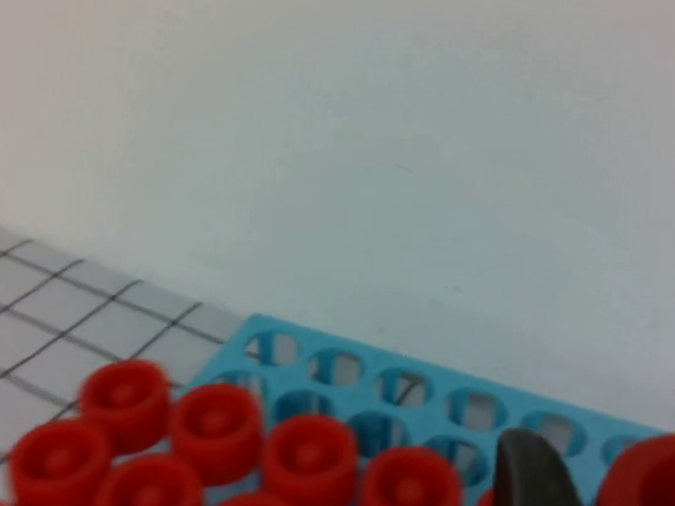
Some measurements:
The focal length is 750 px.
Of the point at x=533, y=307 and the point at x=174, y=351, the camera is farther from the point at x=174, y=351.
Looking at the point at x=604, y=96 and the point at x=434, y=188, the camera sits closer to the point at x=604, y=96.
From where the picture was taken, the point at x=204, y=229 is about 46.8 cm away.
